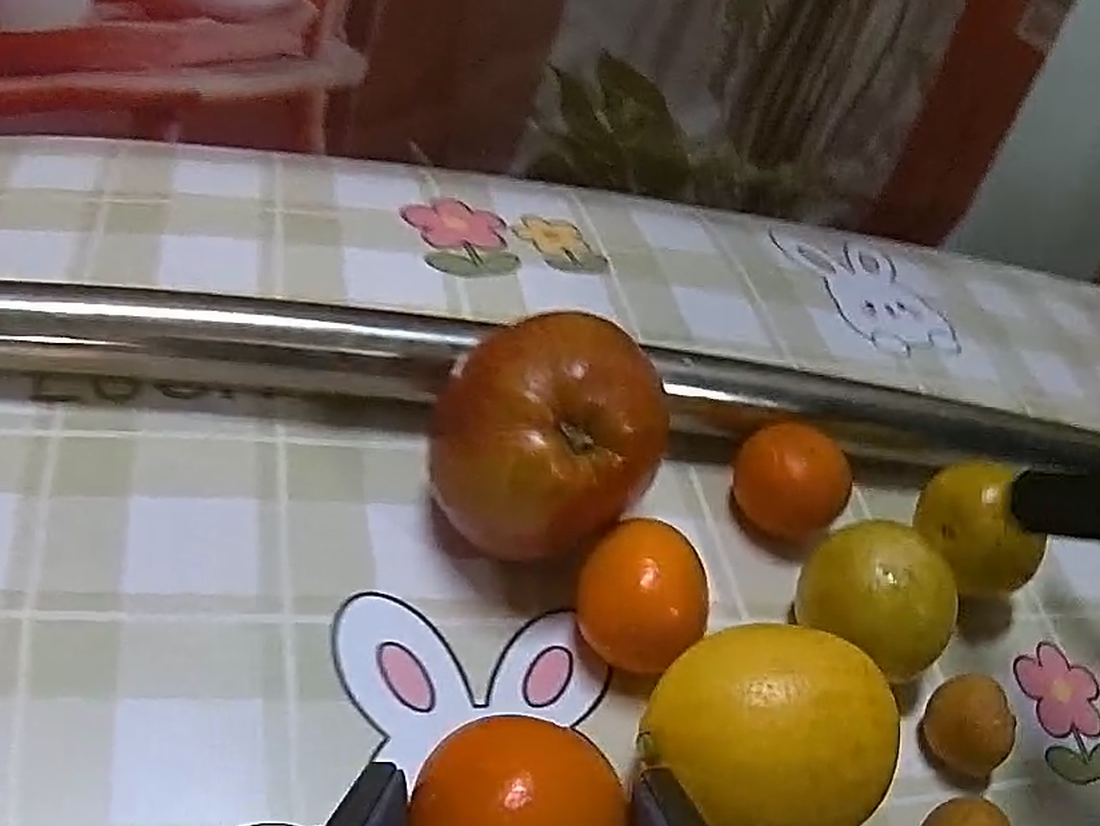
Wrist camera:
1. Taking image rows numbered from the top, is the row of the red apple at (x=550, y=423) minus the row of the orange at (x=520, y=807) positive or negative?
negative
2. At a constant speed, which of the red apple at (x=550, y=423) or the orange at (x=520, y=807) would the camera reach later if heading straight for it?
the red apple
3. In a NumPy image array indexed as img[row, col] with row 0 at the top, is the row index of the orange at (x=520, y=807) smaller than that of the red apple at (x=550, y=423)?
no
